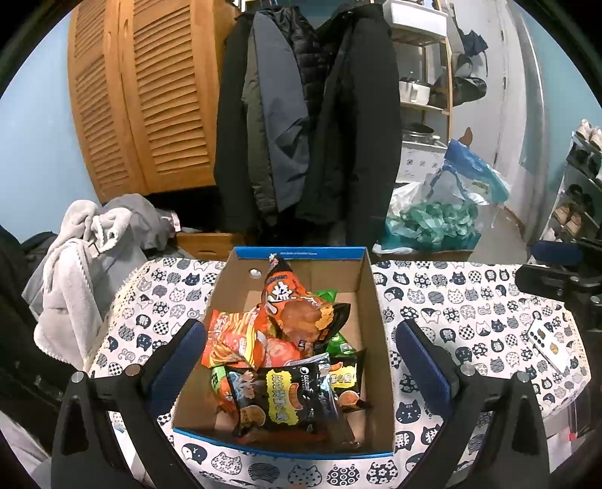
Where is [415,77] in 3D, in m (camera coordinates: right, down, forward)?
(0.547, -0.827, 0.743)

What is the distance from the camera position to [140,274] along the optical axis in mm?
474

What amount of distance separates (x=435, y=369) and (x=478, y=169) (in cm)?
60.6

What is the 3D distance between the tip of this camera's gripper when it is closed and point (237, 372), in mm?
145

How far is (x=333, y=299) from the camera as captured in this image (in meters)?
0.37

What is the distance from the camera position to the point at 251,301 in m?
0.43

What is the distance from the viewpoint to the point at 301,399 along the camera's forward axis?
20.5cm

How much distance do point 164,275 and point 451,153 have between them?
0.79 meters

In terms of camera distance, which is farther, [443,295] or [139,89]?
[139,89]

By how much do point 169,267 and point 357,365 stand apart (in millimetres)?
474

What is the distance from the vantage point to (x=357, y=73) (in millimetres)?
419

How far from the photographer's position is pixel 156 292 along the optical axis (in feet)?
1.48

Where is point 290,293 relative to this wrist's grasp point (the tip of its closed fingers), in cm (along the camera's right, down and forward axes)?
(-1.2, 2.0, 18.2)

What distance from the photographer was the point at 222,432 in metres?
0.24

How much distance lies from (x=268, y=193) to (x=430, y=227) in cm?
44.9

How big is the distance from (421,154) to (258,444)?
2.966 ft

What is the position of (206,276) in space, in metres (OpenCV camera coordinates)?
(-0.206, 0.051, 0.480)

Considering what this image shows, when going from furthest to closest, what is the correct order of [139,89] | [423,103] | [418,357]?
[423,103] > [139,89] > [418,357]

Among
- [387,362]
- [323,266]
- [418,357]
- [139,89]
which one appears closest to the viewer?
[418,357]

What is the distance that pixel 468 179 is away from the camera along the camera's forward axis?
475mm

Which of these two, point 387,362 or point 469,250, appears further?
point 469,250

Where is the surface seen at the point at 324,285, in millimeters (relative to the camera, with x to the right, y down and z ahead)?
(47, 60, 425)

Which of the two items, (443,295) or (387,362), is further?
(443,295)

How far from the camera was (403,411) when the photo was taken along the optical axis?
242 mm

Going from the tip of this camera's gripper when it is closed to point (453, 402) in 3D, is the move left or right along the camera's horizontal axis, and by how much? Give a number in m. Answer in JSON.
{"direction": "right", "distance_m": 0.051}

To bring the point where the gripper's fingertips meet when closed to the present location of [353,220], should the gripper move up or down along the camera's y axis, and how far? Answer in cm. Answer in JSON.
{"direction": "up", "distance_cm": 11.7}

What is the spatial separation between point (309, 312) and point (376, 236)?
1.230 ft
